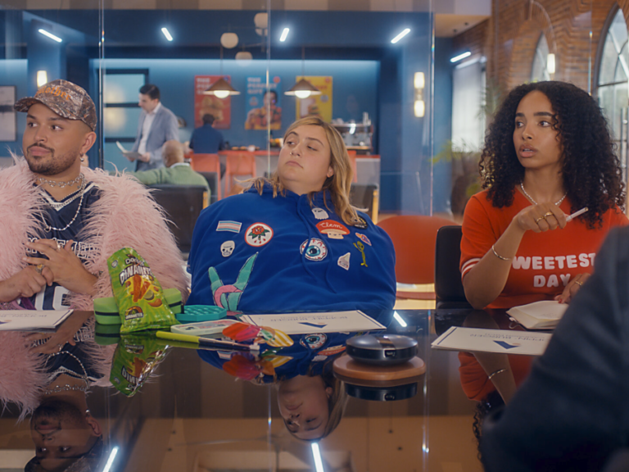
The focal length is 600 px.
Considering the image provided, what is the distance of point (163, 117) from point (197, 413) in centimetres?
575

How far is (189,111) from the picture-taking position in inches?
246

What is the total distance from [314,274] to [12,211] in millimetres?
932

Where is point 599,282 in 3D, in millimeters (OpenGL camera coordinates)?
(175, -28, -374)

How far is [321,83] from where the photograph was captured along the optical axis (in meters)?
6.98

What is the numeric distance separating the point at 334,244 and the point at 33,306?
0.92 meters

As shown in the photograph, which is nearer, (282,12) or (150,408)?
(150,408)

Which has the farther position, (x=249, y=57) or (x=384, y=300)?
(x=249, y=57)

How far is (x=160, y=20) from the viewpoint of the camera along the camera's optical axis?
614 centimetres

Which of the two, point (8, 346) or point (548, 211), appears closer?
point (8, 346)

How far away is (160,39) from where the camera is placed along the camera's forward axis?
6.17m

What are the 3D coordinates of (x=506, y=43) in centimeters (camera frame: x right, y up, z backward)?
(276, 276, -871)

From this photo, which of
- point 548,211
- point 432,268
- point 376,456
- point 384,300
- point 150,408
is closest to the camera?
point 376,456

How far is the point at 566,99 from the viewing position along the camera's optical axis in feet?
6.31

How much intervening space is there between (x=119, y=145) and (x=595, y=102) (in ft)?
17.0

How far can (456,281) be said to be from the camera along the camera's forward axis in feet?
6.51

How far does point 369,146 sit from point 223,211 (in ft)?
18.5

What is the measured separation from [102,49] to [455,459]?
241 inches

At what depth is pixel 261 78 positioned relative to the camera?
6.23m

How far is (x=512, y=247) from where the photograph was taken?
1.66 metres

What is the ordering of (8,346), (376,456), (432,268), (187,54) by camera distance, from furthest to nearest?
1. (187,54)
2. (432,268)
3. (8,346)
4. (376,456)

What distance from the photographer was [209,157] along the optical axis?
6637 mm

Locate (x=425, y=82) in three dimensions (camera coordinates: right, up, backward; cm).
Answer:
(124, 171, -675)
